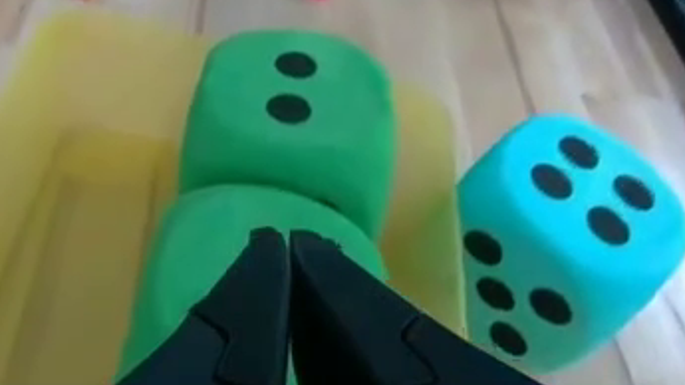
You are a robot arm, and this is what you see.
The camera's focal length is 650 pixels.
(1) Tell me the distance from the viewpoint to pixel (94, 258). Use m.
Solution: 0.276
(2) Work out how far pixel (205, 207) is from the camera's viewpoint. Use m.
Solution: 0.210
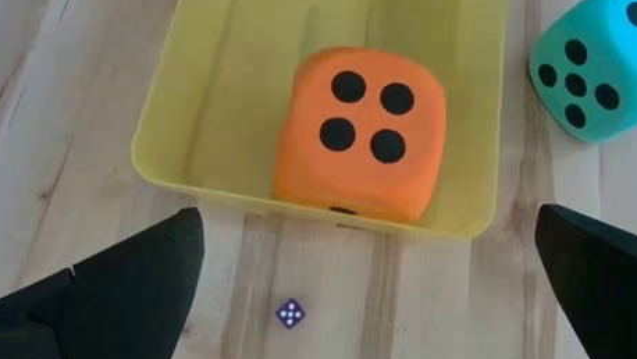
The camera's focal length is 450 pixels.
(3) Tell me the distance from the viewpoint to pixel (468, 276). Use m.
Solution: 0.287
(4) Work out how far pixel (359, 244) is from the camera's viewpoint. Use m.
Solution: 0.289
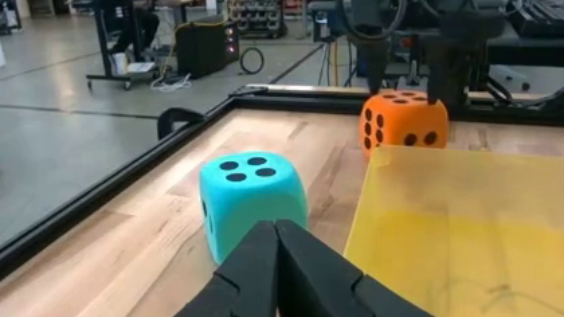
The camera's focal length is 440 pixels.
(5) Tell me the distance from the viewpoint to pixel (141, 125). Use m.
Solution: 3.485
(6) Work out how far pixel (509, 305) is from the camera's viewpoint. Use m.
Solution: 0.333
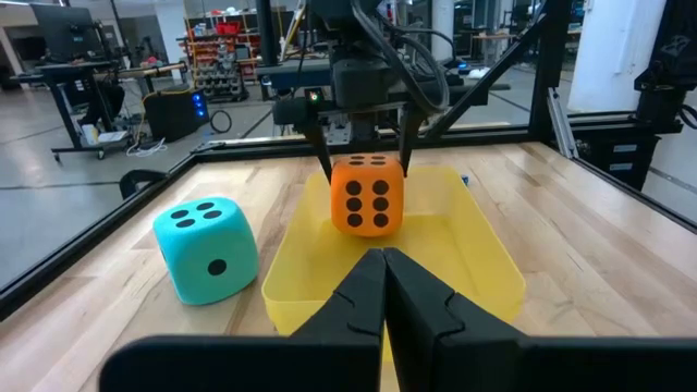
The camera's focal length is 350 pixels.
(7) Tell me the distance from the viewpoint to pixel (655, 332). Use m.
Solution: 0.274
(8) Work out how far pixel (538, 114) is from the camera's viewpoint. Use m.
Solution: 0.708
